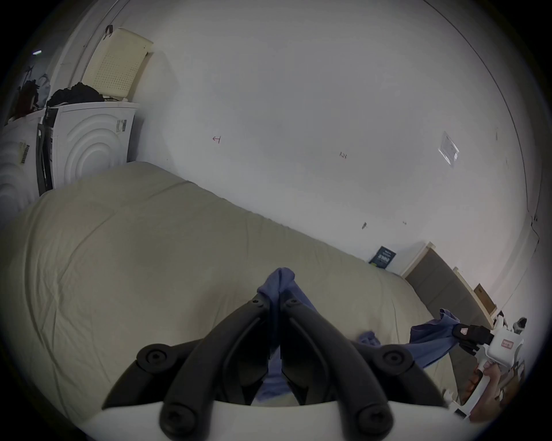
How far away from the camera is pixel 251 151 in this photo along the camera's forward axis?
0.800 meters

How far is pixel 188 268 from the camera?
1.190 ft

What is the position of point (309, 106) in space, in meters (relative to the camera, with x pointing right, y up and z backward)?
(0.166, 0.574, -0.672)

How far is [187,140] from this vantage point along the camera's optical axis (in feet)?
2.603

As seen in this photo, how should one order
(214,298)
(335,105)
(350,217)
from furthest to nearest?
(350,217) → (335,105) → (214,298)

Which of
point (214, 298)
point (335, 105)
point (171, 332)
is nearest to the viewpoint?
point (171, 332)

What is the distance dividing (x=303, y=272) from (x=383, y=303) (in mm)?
410

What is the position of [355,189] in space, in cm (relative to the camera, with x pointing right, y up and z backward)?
(44.3, 18.0, -83.1)

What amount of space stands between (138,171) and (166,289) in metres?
0.708

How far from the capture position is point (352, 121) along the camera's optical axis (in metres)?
0.676

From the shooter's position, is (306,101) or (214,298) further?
(306,101)

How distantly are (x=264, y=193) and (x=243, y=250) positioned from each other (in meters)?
0.449

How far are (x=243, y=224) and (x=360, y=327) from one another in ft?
1.903

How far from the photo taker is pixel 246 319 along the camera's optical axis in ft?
0.242

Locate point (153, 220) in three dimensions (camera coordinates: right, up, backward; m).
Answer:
(-0.395, 0.002, -0.433)

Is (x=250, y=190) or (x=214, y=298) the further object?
(x=250, y=190)

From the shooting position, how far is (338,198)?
86.5 centimetres

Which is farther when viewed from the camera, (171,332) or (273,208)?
(273,208)

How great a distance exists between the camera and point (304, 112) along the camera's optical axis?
69.0 centimetres

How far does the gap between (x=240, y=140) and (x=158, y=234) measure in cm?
62.2

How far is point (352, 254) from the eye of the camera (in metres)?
1.009

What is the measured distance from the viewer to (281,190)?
87.9cm

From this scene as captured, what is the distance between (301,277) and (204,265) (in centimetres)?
30.9
